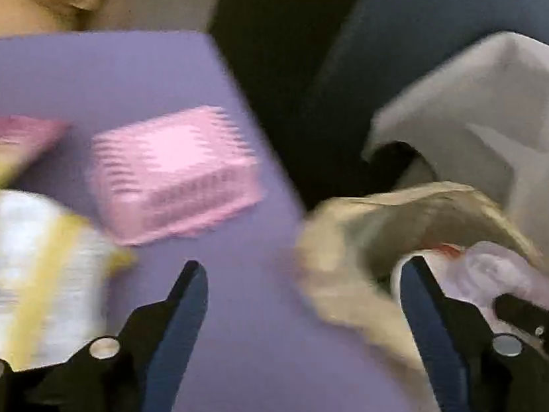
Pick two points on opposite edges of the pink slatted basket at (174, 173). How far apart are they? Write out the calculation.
True size ≈ 6.6 cm
Edge pixels: (159, 116), (191, 235)
Apparent size = sqrt((191 - 159)^2 + (235 - 116)^2) = 123 px
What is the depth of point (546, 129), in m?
0.326
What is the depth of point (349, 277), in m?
0.183
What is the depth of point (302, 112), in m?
0.412
